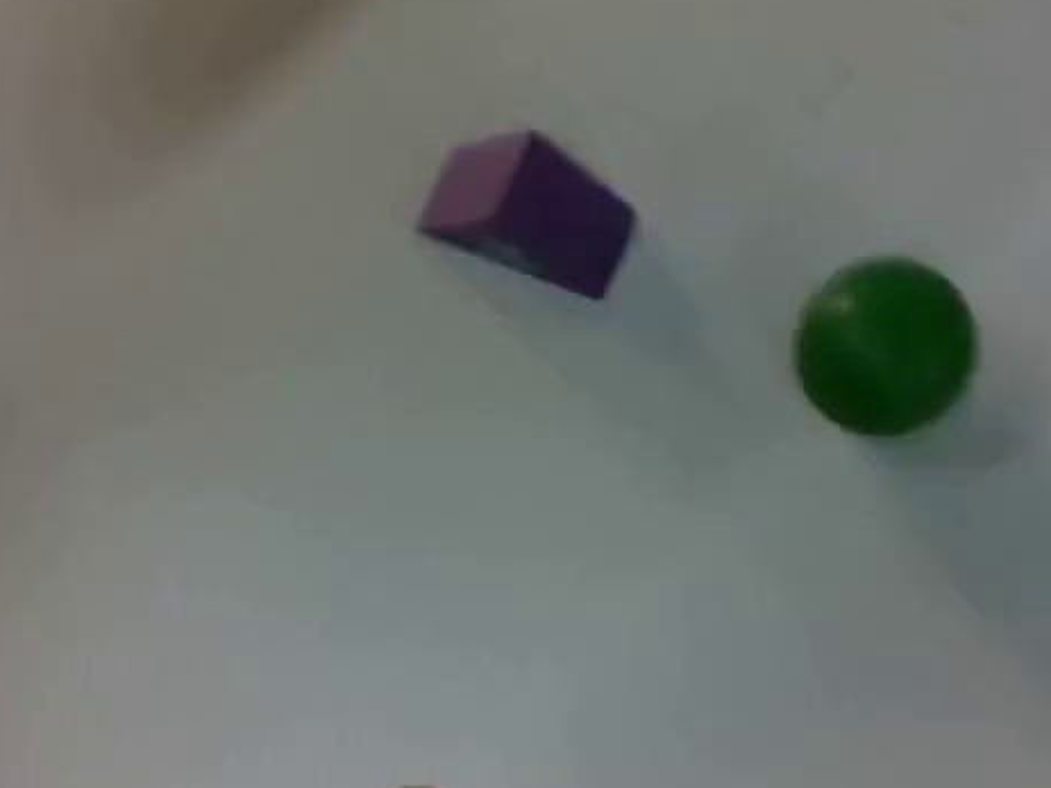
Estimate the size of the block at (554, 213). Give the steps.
True size ≈ 5.7 cm
Endpoints: (443, 169), (627, 242)
Apparent size = √((627 - 443)² + (242 - 169)²) = 198 px
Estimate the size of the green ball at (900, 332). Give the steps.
True size ≈ 4.4 cm
Endpoints: (822, 411), (950, 283)
Apparent size = √((950 - 822)² + (411 - 283)²) = 181 px
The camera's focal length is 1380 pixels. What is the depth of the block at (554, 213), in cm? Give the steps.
Depth = focal length × true size / apparent size = 1380 × 5.7 / 198 = 39.7 cm
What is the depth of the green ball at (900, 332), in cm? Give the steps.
Depth = focal length × true size / apparent size = 1380 × 4.4 / 181 = 33.5 cm
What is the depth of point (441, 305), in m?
0.392
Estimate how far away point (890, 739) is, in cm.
35.3
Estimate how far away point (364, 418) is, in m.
0.385
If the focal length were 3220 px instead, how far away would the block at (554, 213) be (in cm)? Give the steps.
Depth = focal length × true size / apparent size = 3220 × 5.7 / 198 = 92.7 cm
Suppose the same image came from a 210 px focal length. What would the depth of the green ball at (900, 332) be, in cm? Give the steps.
Depth = focal length × true size / apparent size = 210 × 4.4 / 181 = 5.1 cm
